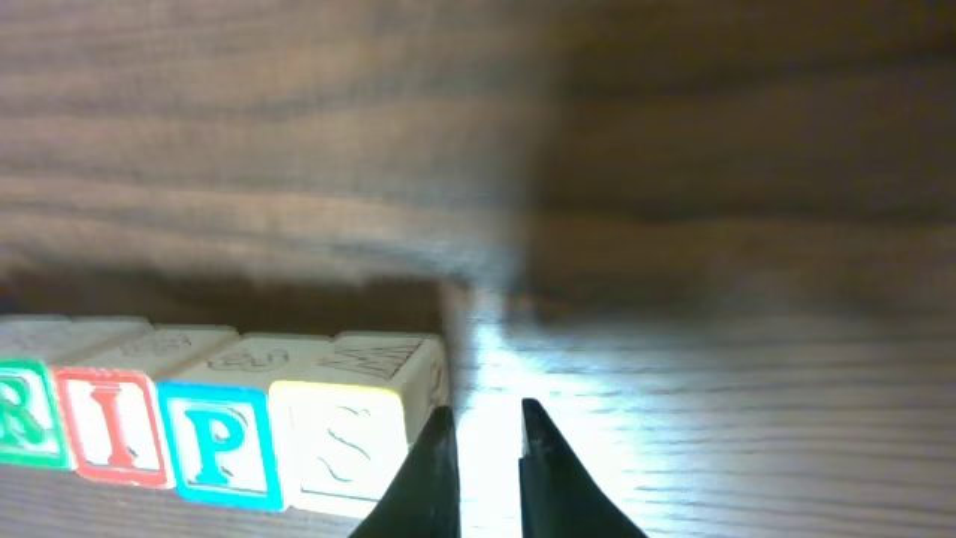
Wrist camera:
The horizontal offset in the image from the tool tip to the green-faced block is 11cm to the left.
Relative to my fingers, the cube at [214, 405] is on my left.
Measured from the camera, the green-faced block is 12cm away.
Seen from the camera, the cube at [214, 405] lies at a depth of 11cm.
